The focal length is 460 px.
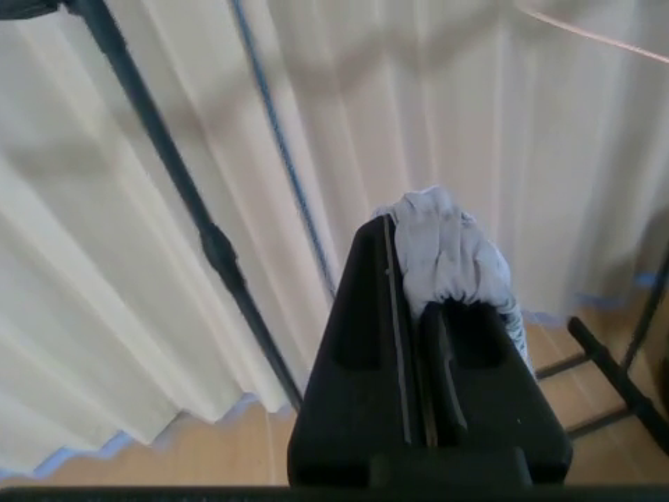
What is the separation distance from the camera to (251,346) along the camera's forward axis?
42.22 inches

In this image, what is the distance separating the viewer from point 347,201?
0.893m

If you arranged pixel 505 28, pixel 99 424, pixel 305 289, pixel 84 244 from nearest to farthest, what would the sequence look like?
pixel 505 28, pixel 84 244, pixel 305 289, pixel 99 424

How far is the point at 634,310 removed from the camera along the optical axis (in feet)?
4.018

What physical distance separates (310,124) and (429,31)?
24.5 cm

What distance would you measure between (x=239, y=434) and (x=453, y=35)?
1.106 m

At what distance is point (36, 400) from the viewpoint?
113.0 cm

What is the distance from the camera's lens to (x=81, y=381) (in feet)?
3.524

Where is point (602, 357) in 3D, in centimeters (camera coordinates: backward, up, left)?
(-113.3, -28.0, -70.2)

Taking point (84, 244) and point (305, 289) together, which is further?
point (305, 289)

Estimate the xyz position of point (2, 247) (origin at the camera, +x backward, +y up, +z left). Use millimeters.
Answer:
(-842, 6, 592)

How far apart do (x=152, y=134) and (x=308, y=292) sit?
2.003ft

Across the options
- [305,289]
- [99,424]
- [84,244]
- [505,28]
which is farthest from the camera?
[99,424]

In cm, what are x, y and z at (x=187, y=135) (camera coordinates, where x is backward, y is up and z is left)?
(-76.5, 19.1, 24.3)

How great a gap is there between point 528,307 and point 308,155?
829 millimetres

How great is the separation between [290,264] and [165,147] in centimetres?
53.1

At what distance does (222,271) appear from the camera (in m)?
0.561

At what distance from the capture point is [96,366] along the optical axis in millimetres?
1086

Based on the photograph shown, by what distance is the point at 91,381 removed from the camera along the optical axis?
109.2 centimetres

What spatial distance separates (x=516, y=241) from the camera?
1072 mm

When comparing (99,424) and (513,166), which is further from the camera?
(99,424)

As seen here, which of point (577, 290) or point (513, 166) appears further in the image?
point (577, 290)

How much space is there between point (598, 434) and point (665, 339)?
13.17 inches
